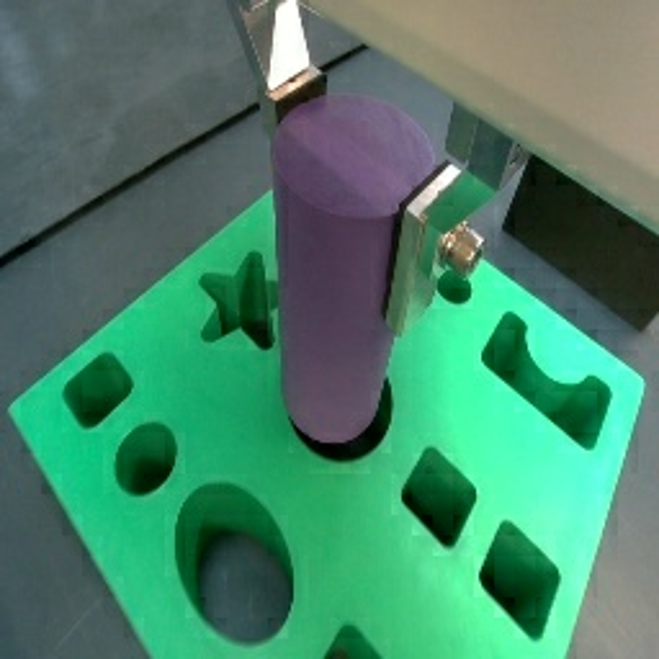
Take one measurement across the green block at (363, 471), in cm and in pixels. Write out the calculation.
True size ≈ 25.9 cm
Opposite edges: (44, 377), (597, 541)
Apparent size = √((597 - 44)² + (541 - 377)²) = 577 px
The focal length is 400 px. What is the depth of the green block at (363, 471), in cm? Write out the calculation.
Distance from the camera = focal length × true size / apparent size = 400 × 25.9 / 577 = 18.0 cm
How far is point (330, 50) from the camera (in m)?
0.46
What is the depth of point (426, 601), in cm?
15.7
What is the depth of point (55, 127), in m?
0.31
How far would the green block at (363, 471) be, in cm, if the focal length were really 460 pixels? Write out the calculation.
Distance from the camera = focal length × true size / apparent size = 460 × 25.9 / 577 = 20.6 cm
